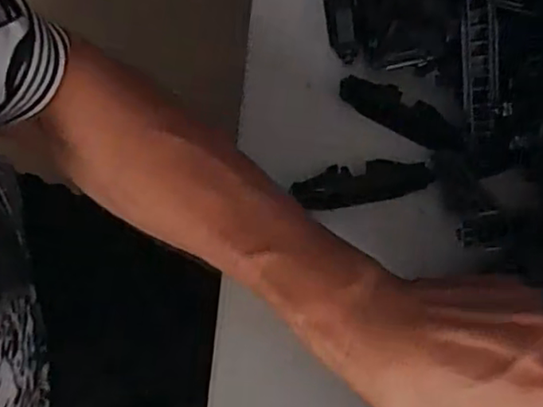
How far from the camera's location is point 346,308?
0.832 ft

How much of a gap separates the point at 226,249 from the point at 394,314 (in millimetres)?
81

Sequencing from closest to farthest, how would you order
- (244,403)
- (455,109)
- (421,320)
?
(421,320) → (244,403) → (455,109)

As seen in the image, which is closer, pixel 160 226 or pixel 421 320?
pixel 421 320

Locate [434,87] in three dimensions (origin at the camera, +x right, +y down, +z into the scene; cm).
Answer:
(9.4, -6.7, 34.9)

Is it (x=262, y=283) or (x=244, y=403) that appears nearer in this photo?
(x=262, y=283)

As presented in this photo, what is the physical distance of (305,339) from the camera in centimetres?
26.5

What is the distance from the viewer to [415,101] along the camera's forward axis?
1.166 ft

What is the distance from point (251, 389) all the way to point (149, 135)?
13.4 centimetres

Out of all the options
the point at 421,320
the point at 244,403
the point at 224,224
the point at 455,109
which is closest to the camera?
the point at 421,320

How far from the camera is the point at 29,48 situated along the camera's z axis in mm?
290

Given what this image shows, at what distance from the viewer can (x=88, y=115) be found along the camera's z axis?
30.3cm

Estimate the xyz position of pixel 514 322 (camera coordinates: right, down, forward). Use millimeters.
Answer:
(97, 48, 237)

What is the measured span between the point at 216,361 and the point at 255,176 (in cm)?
9.6

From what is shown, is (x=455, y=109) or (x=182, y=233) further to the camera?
(x=455, y=109)

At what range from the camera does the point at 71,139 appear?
30.9 centimetres

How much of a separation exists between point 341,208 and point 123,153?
0.402 ft

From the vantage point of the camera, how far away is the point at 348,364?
0.828 ft

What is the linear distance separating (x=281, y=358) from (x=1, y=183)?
233mm

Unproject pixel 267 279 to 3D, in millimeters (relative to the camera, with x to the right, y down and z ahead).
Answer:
(-1, 33, 268)

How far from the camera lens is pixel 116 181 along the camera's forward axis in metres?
0.306

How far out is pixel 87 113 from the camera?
0.993 ft

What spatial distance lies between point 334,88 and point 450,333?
0.184 meters
